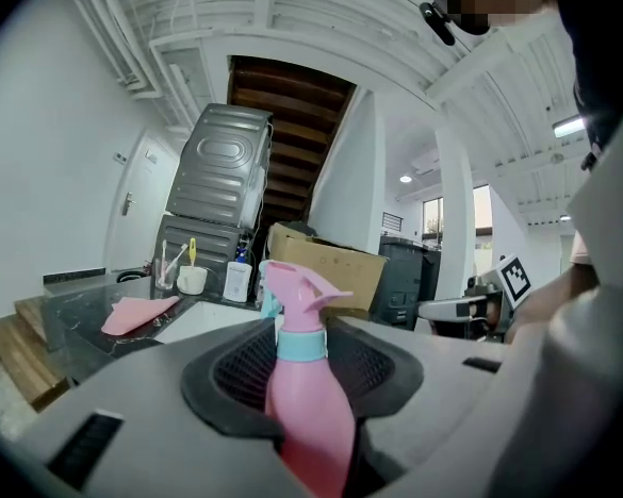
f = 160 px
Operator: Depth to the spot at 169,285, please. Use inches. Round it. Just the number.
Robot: 18
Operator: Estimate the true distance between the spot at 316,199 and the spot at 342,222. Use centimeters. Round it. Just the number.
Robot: 118
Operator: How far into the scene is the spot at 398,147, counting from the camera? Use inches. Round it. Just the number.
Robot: 168
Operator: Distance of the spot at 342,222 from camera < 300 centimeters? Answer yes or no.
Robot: Yes.
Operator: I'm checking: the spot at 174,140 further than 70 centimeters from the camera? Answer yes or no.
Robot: Yes.
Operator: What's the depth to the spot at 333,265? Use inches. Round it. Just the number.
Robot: 28
